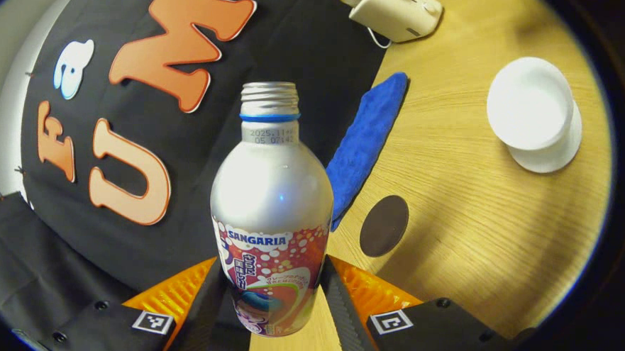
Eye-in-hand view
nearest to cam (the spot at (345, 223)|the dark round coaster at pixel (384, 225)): The dark round coaster at pixel (384, 225)
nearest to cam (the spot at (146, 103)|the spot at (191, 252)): The spot at (146, 103)
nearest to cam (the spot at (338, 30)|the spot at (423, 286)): The spot at (423, 286)
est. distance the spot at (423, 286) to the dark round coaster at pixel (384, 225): 13.2 centimeters
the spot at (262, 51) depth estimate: 48.7 centimeters
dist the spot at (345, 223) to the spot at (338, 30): 56.2 centimeters
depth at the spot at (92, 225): 50.8 centimeters
